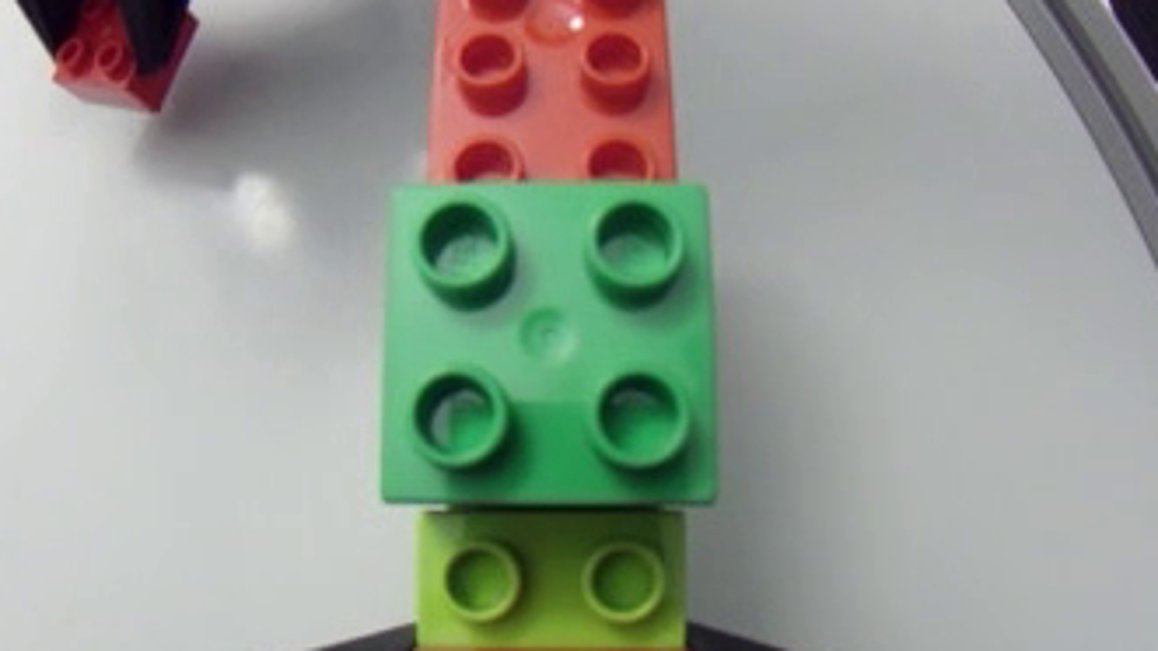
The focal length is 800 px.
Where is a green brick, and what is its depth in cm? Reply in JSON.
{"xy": [547, 404], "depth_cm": 7.6}
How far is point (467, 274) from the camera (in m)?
0.07
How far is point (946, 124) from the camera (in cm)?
20.0
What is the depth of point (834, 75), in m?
0.20
